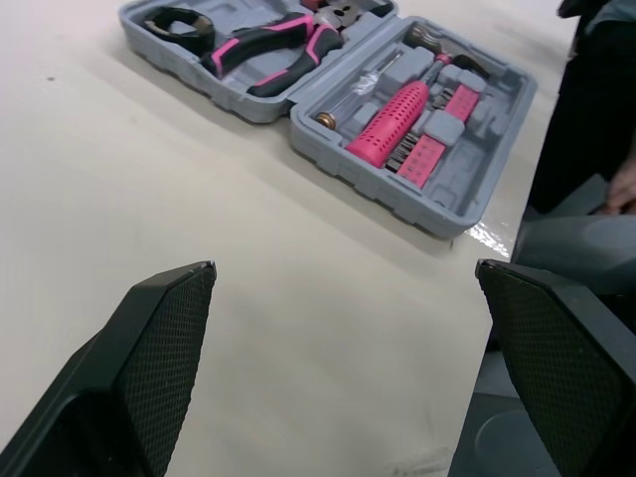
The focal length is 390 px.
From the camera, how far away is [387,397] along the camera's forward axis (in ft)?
0.547

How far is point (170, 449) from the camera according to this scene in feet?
0.243

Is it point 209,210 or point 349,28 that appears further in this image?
point 349,28

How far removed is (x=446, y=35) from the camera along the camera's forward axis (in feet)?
1.060

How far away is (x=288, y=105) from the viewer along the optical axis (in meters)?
0.237

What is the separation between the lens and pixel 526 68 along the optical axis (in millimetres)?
370

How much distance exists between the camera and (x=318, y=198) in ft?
0.713

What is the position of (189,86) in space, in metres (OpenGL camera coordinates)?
(-0.076, 0.096, -0.245)

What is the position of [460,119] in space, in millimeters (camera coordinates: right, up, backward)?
(98, 79, -256)

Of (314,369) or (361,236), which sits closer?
(314,369)

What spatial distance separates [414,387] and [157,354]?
134mm

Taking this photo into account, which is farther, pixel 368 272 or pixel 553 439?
pixel 368 272

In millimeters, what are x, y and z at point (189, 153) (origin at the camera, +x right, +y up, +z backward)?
(-67, 47, -216)

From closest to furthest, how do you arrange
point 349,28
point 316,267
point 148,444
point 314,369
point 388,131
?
point 148,444 < point 314,369 < point 316,267 < point 388,131 < point 349,28

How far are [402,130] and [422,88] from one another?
1.90 inches

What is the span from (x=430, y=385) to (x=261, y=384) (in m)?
0.075

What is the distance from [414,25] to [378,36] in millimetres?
54

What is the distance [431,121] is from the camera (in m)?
0.247

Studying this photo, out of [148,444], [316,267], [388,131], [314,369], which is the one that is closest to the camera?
[148,444]

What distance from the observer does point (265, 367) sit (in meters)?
0.163

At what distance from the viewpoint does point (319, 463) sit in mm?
147

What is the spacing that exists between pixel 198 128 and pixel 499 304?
0.627ft

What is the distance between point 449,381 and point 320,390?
6.1 centimetres
